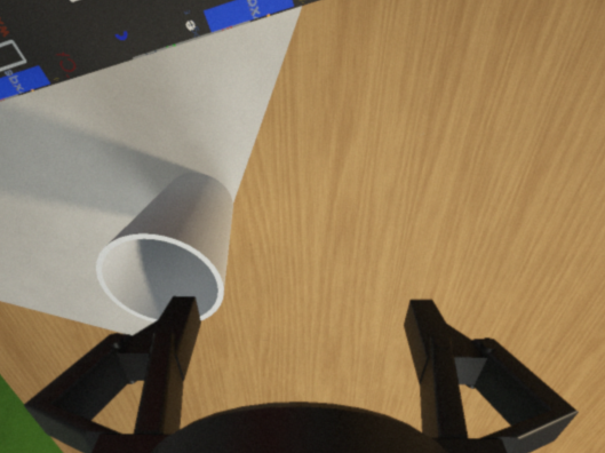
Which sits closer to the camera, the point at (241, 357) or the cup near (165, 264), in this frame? The cup near (165, 264), I think.
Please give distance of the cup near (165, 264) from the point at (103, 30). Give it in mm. I get 139 mm.
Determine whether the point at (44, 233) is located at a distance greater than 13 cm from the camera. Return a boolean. True
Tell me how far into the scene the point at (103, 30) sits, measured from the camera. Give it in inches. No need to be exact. The point at (103, 30) sits about 7 in away.
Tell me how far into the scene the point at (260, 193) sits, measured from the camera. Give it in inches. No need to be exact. About 11 in.
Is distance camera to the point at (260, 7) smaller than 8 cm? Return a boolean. False
